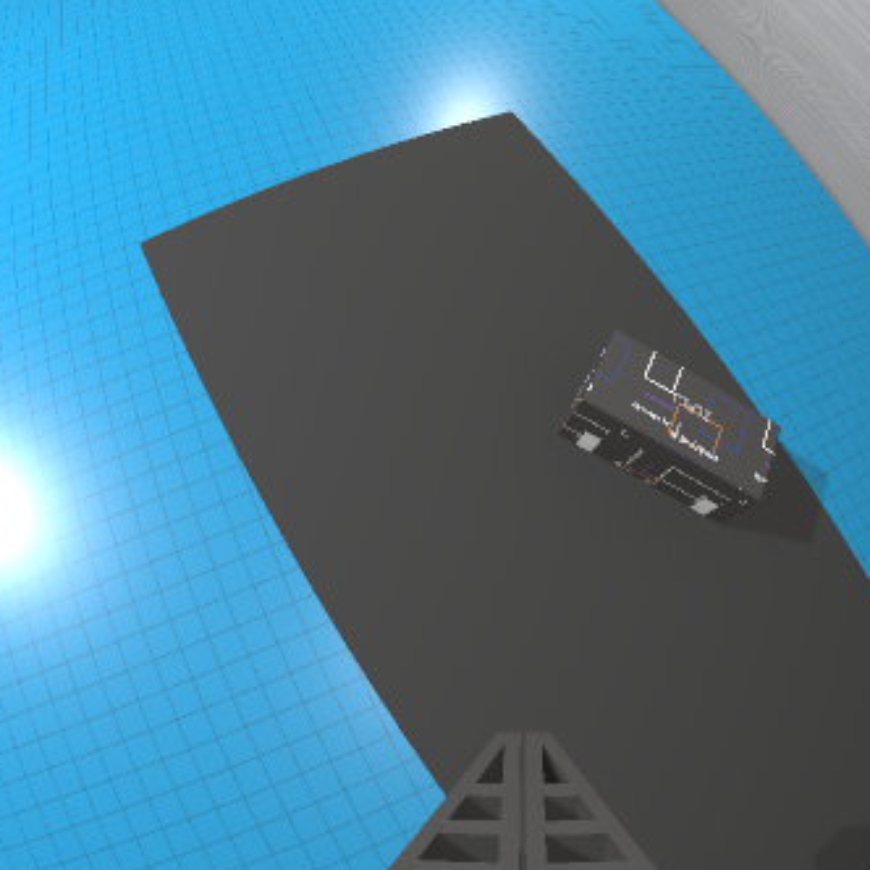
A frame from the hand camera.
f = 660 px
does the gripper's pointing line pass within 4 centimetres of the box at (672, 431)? No
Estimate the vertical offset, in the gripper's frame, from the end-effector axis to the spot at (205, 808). Down by 8.6 centimetres
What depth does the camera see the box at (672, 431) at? 25.5 centimetres
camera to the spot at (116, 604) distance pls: 22.0 centimetres
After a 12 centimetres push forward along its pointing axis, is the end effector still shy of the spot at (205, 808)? No
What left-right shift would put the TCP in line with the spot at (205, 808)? Left by 11.5 centimetres
